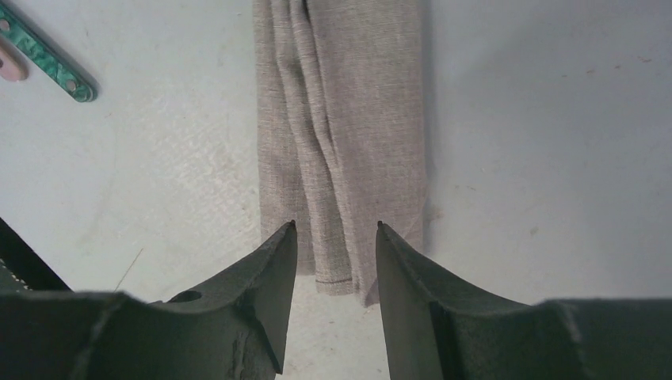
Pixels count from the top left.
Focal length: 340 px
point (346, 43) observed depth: 0.19 m
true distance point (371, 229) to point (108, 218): 0.19 m
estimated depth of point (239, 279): 0.08 m
